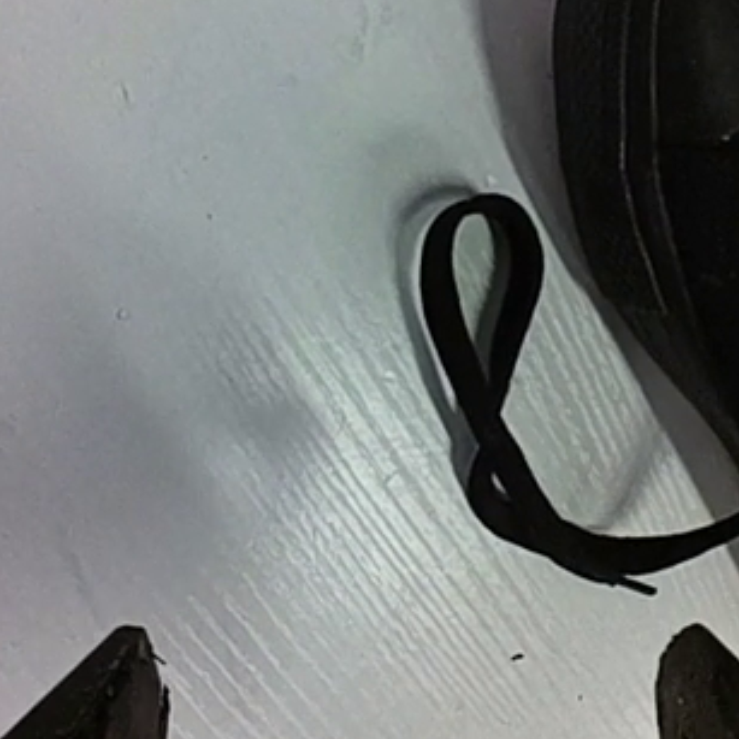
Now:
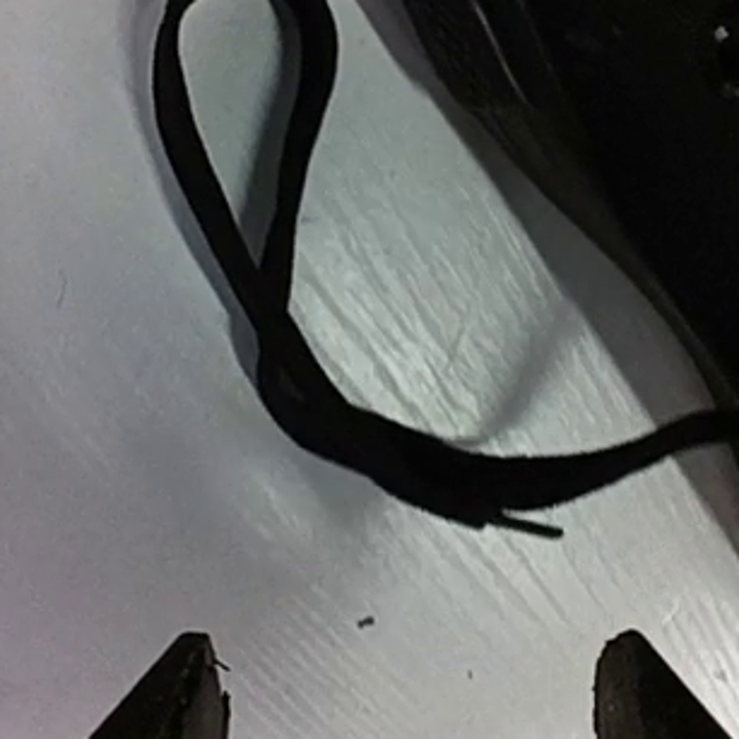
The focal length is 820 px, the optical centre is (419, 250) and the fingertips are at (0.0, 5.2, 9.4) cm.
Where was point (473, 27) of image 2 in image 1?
[637, 262]
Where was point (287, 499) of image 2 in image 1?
[478, 568]
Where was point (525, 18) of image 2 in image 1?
[675, 261]
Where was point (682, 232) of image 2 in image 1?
out of view
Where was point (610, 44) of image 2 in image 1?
[727, 282]
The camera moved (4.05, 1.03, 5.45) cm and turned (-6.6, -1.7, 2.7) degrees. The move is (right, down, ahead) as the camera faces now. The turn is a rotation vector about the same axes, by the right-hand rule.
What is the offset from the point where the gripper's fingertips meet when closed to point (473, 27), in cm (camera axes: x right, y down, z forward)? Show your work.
Match in image 1: (637, 262)
Lens distortion: small
Without the rotation = (637, 262) rotated by (6.6, 1.7, -2.7) degrees = (663, 156)
Parallax in x = 663 - 473 = 190 px
Pixels from centre = 663 - 419 = 244 px
Depth = (focal length * move right - pixels from centre * move ahead) / parallax = (820 * 4.05 - 244 * 5.45) / 190 = (3321 - 1329.8) / 190 = 1991.2 / 190 = 10.5 cm
Right of the camera = (x - centre x) * depth / focal length = (473 - 419) * 10.5 / 820 = 0.7 cm
Down from the camera = (y - centre y) * depth / focal length = (27 - 250) * 10.5 / 820 = -2.9 cm
Offset = (right, down, depth) - fingertips = (0.7, -2.9, 10.5) - (0.0, 5.2, 9.4) = (0.7, -8.1, 1.1) cm
Between the fingers? no
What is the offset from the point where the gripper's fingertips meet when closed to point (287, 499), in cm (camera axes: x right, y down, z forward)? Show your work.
Match in image 1: (478, 568)
Lens distortion: significant, but it mostly cancels in the depth
Without the rotation = (478, 568) rotated by (6.6, 1.7, -2.7) degrees = (512, 461)
Parallax in x = 512 - 287 = 225 px
Pixels from centre = 512 - 419 = 93 px
Depth = (focal length * move right - pixels from centre * move ahead) / parallax = (820 * 4.05 - 93 * 5.45) / 225 = (3321 - 506.85) / 225 = 2814.15 / 225 = 12.5 cm
Right of the camera ≈ -2.1 cm
Down from the camera ≈ 4.0 cm
Offset = (right, down, depth) - fingertips = (-2.1, 4.0, 12.5) - (0.0, 5.2, 9.4) = (-2.1, -1.2, 3.1) cm
Between the fingers? no
